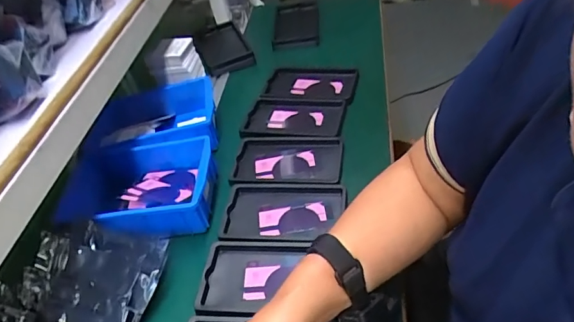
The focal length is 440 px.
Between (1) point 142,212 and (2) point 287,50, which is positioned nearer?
(1) point 142,212

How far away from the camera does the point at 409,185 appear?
0.43m

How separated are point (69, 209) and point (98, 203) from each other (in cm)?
3.9

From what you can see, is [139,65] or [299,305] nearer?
[299,305]

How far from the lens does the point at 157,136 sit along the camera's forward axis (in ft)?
2.13

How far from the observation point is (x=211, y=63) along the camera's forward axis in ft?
2.83

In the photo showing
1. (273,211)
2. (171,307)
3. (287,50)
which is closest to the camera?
(171,307)

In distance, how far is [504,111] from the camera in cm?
28.8

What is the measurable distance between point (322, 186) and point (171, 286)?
23.2 cm

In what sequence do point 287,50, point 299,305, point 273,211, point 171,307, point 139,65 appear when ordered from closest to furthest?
point 299,305, point 171,307, point 273,211, point 139,65, point 287,50

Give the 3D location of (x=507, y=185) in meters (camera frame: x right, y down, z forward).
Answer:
(0.142, 0.015, 0.284)

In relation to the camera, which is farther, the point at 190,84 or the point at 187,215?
the point at 190,84

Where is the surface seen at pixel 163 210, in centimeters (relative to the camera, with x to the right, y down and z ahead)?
(-15.2, 6.1, 54.2)

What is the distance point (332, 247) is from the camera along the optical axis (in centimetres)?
40.0

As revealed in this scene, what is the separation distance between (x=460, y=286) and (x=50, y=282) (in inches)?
17.32

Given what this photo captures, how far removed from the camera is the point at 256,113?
0.75 metres

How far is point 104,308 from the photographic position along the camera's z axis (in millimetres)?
481

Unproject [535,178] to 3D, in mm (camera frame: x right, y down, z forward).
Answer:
(145, 10, 258)

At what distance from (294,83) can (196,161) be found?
239mm

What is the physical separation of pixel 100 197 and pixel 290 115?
321 millimetres

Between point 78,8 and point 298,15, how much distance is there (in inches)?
21.65

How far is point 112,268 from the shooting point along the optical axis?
50.7 centimetres

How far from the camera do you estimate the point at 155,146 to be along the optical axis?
642 mm
